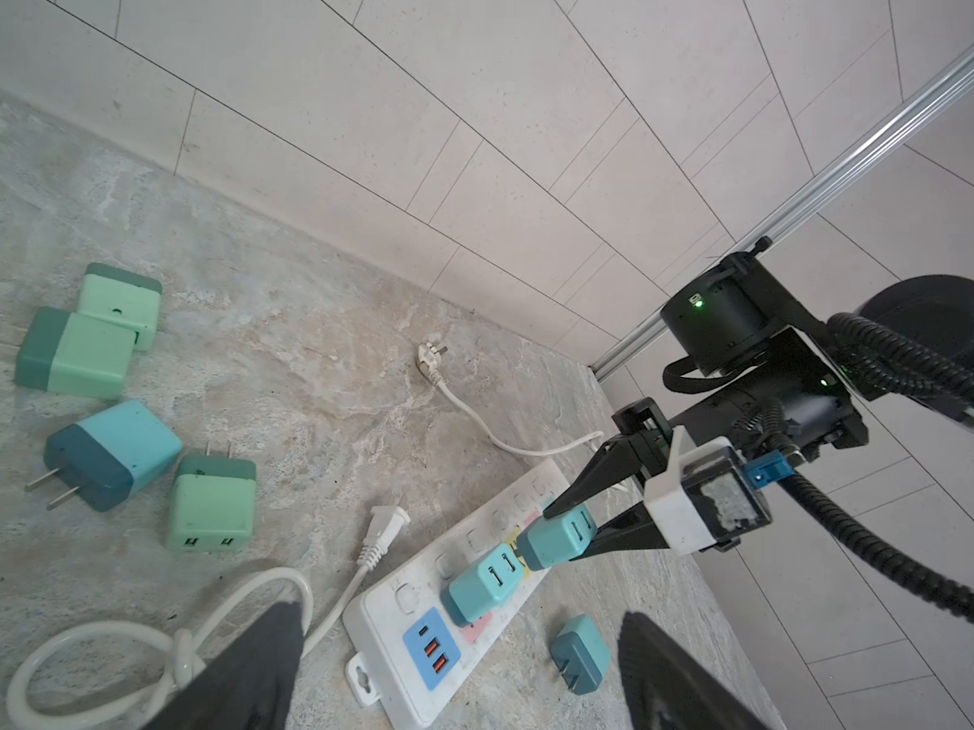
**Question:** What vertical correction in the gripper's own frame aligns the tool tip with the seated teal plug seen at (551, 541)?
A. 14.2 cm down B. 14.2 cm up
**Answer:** A. 14.2 cm down

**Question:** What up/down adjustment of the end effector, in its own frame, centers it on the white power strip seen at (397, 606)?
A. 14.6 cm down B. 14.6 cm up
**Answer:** A. 14.6 cm down

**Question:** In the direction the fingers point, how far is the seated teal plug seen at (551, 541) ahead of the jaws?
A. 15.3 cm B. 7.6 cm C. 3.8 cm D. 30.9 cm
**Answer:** A. 15.3 cm

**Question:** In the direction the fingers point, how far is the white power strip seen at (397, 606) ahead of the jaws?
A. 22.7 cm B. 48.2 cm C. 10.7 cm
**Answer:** C. 10.7 cm

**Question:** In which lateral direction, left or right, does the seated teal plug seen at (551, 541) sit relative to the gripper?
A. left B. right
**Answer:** B. right

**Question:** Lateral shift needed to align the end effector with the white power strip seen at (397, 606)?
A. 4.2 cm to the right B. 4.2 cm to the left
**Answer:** B. 4.2 cm to the left

